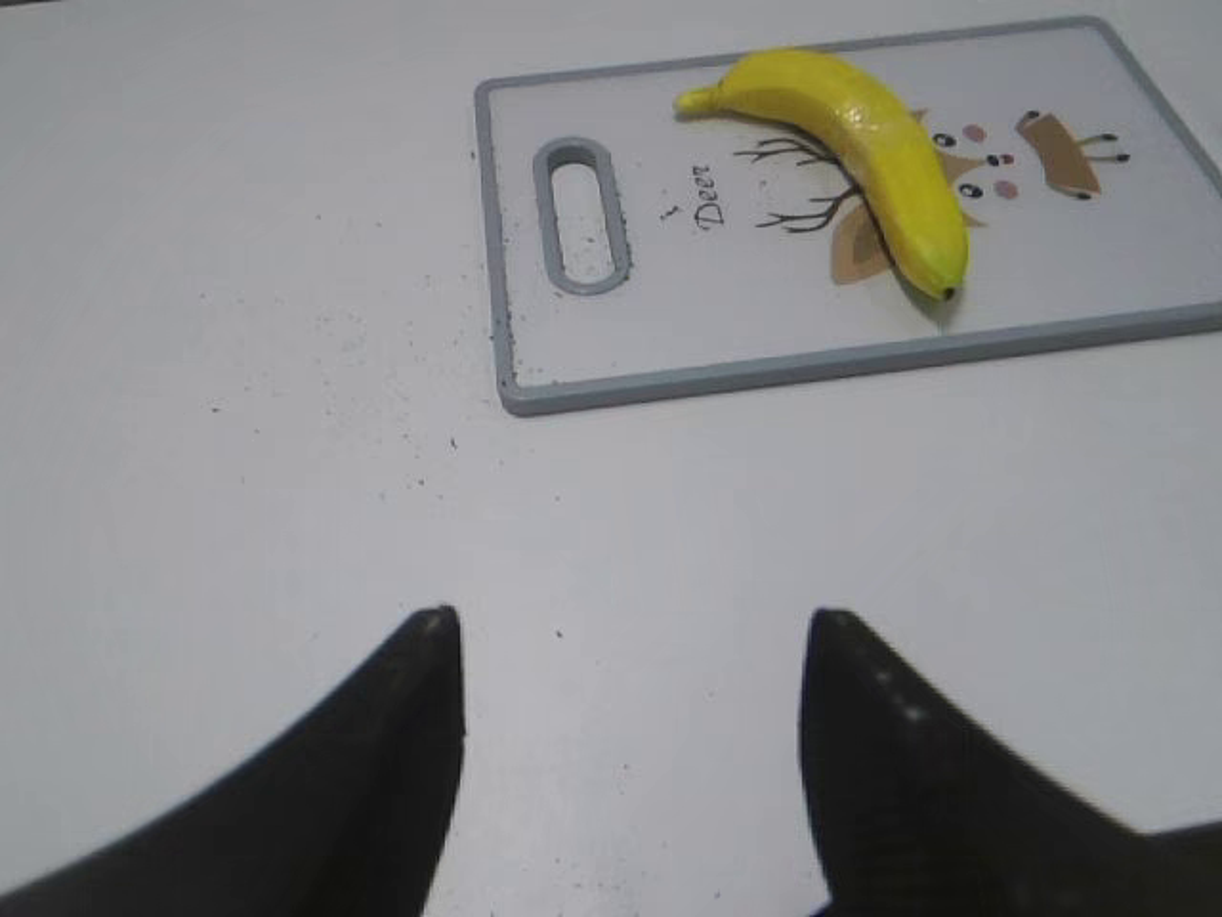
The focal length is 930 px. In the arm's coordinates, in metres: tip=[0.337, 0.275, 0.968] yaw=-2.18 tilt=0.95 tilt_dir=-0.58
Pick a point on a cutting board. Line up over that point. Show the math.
Cutting board: pixel (673, 256)
Spot straight below the gripper: (647, 912)
Gap right in the picture ≈ 0.016 m
Gap up in the picture ≈ 0.276 m
Picture right, in the arm's axes = (cos(yaw), sin(yaw)) = (cos(-2.18), sin(-2.18)) = (-0.572, -0.820)
Picture up, in the arm's axes = (-sin(yaw), cos(yaw)) = (0.820, -0.572)
Move = gap right × picture right + gap up × picture up = 0.016 × (-0.572, -0.820) + 0.276 × (0.820, -0.572) = (0.217, -0.171) m
Goal = tip + move = (0.337, 0.275) + (0.217, -0.171) = (0.554, 0.104) m
Distance to move = √(0.217² + (-0.171)²) = 0.276 m
Lined up to begin with (within 0.02 m)? 0.276 ≥ 0.02, so no
